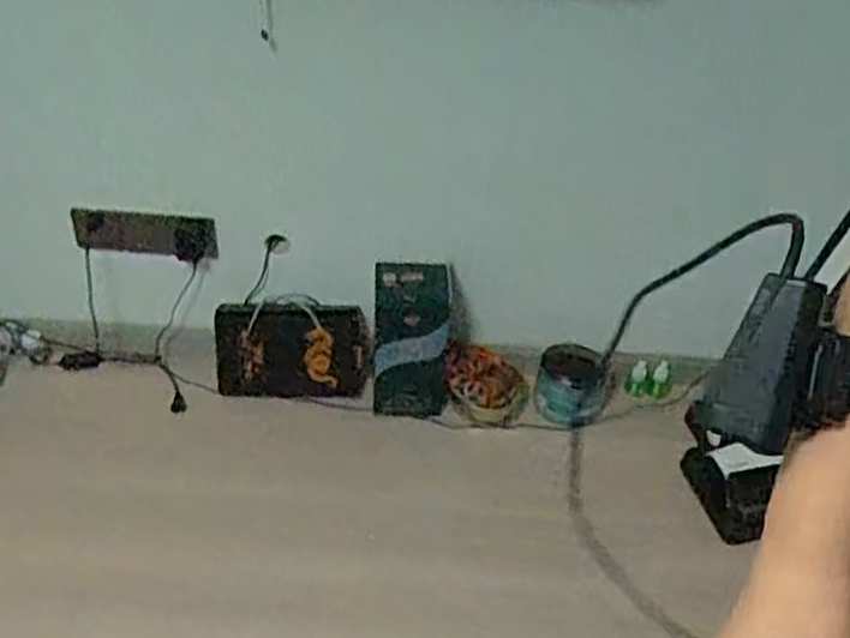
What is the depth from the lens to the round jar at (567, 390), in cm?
174.3
